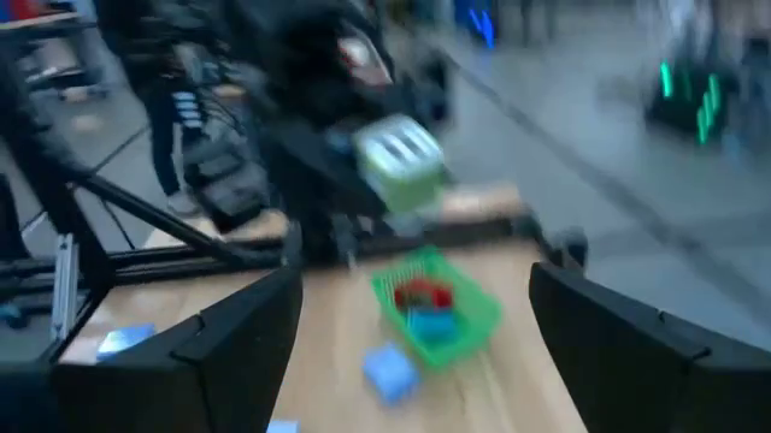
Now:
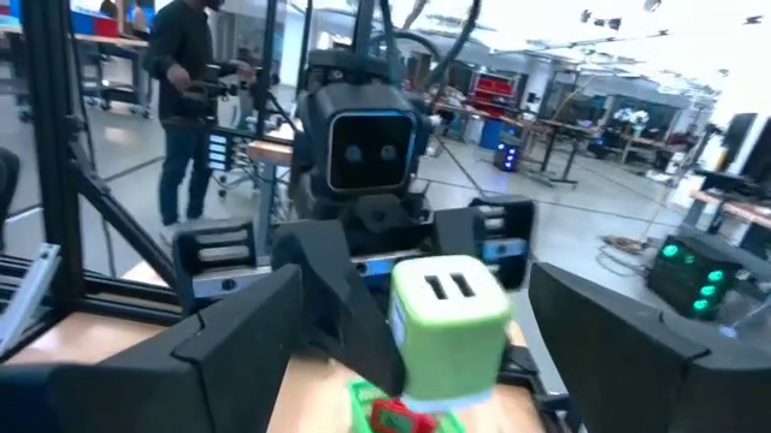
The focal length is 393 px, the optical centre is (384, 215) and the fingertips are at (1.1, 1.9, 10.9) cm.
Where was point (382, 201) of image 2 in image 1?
[327, 87]
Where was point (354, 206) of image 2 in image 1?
[306, 98]
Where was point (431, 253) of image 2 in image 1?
[375, 116]
